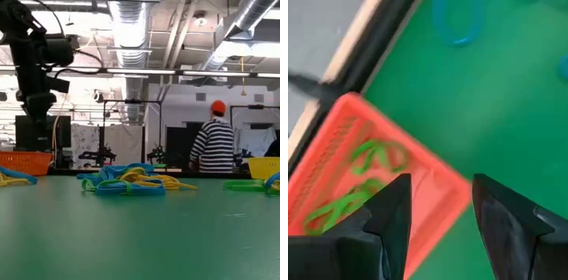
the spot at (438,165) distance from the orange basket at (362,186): 4 inches
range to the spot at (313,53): 47 inches
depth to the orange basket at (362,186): 9 inches
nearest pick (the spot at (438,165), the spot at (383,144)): The spot at (438,165)
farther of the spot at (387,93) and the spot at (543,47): The spot at (387,93)
